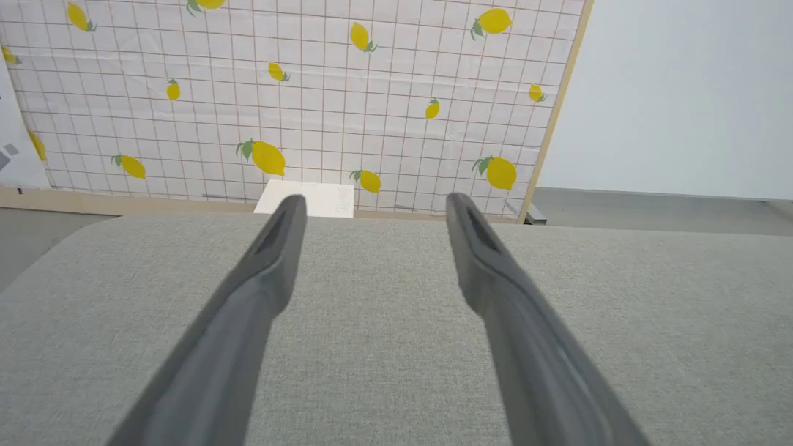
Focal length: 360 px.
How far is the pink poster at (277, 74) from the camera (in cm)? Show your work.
Real span ~ 125.9 cm
Opposite edges: (11, 74), (563, 74)
Apparent span = 563 - 11 = 552 px
Depth = focal length * real span / apparent span = 360 * 125.9 / 552 = 82.1 cm
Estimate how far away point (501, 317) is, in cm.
8.8
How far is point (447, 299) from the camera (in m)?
0.303
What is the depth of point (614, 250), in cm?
38.9
